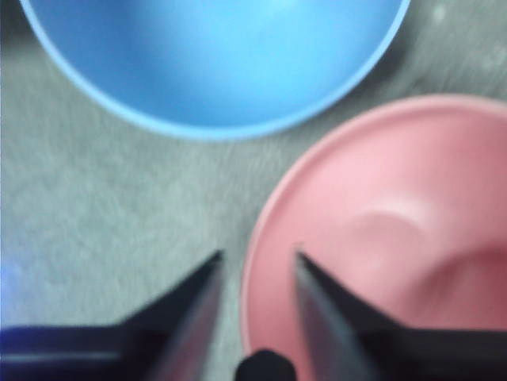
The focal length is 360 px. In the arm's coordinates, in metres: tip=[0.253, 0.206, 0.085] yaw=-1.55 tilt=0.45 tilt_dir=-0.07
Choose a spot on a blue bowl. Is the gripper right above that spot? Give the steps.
Blue bowl: pixel (210, 69)
Going straight down, the gripper lands at: (259, 268)
Offset right in the image ≈ -0.025 m
Offset up in the image ≈ 0.096 m
Image right, in the arm's axes = (cos(yaw), sin(yaw)) = (cos(-1.55), sin(-1.55)) = (0.021, -1.000)
Image up, in the arm's axes = (-sin(yaw), cos(yaw)) = (1.000, 0.021)
Move = offset right × image right + offset up × image up = -0.025 × (0.021, -1.000) + 0.096 × (1.000, 0.021) = (0.095, 0.027) m
Goal = tip + move = (0.253, 0.206) + (0.095, 0.027) = (0.348, 0.233) m
Distance to move = √(0.095² + 0.027²) = 0.099 m
Lined up (within 0.02 m)? 0.099 ≥ 0.02, so no
